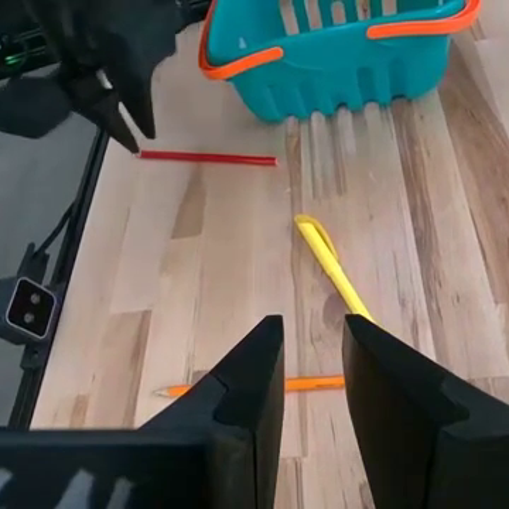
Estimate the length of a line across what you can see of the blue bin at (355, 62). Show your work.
Actual span ≈ 21.0 cm
Edge pixels: (200, 60), (446, 60)
Apparent span = 446 - 200 = 246 px
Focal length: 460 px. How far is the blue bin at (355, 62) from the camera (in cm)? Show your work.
Distance = focal length · actual span / apparent span = 460 · 21.0 / 246 = 39.3 cm
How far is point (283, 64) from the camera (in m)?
0.379
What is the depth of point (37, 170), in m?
1.972
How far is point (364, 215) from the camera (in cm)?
37.8
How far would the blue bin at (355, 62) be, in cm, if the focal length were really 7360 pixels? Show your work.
Distance = focal length · actual span / apparent span = 7360 · 21.0 / 246 = 628.3 cm
